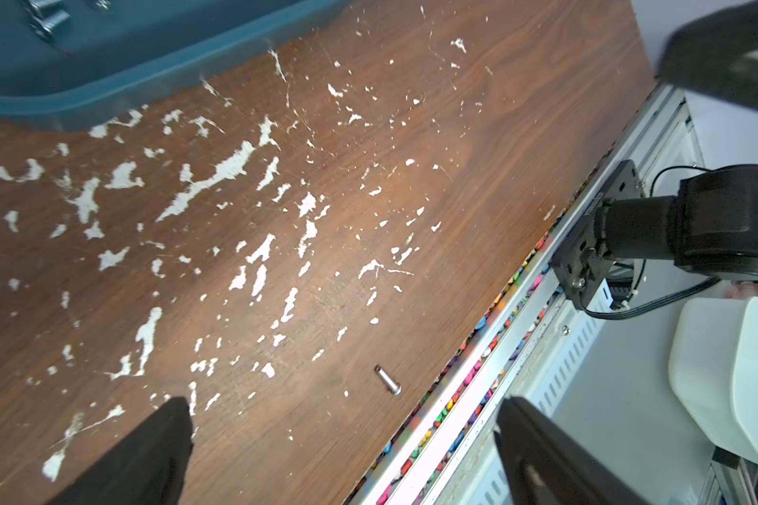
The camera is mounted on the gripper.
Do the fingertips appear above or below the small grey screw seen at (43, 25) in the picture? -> In the picture, the fingertips are below the small grey screw seen at (43, 25).
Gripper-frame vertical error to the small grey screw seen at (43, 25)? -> It's 4.0 inches up.
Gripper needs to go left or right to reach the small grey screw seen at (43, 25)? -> From what I can see, left.
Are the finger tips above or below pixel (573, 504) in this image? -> The finger tips appear above pixel (573, 504) in the image.
